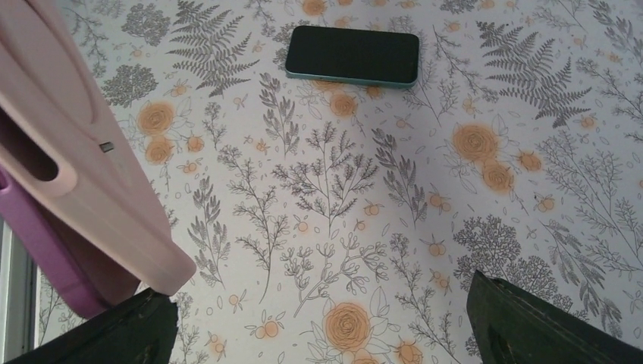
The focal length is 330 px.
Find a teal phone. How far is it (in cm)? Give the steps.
Location: (362, 57)
Edges: (288, 51), (418, 62)
Size in pixels = √((418 − 288)² + (62 − 51)²) = 130 px
True size ≈ 14.6 cm
Depth = focal length × true size ÷ size in pixels = 330 × 14.6 ÷ 130 = 37.1 cm
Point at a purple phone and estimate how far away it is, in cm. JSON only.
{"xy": [92, 282], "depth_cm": 8.1}
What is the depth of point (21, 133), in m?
0.071
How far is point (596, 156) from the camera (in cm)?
32.5
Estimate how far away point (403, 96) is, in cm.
35.4
